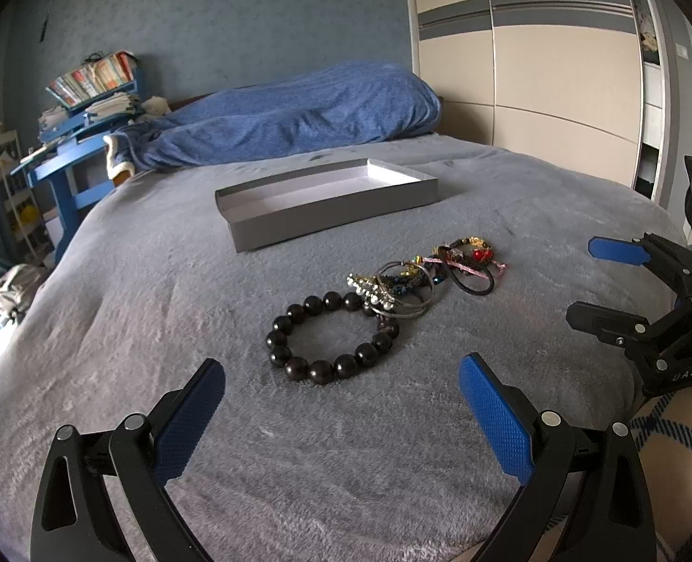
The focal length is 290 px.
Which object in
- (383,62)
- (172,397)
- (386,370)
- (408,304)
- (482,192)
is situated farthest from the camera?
(383,62)

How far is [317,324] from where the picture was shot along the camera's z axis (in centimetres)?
20.7

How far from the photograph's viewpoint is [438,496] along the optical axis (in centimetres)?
9.5

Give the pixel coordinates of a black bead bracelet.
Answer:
(331, 337)

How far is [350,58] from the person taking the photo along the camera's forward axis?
1.591 meters

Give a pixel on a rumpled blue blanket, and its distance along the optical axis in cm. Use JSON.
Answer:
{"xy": [295, 114], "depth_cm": 100.3}

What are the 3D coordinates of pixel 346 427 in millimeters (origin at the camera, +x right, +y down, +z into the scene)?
(1, 74, 134)

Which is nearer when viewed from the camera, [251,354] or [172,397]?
[172,397]

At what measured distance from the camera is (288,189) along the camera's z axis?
47.9cm

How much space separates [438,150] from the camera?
79.8 centimetres

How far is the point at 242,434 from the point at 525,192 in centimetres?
56.2

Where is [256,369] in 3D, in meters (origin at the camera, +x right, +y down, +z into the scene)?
(-0.056, 0.056, 0.172)

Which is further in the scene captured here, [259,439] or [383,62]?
[383,62]

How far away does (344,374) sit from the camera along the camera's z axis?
0.530 feet

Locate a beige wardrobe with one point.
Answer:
(554,62)

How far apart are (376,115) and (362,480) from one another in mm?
1187

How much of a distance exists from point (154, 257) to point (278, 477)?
0.325 meters

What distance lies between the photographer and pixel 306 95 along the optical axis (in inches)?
42.51

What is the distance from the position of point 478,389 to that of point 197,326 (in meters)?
0.204

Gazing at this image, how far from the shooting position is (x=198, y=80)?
4.309 feet

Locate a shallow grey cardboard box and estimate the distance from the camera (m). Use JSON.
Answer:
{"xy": [328, 203], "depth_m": 0.323}
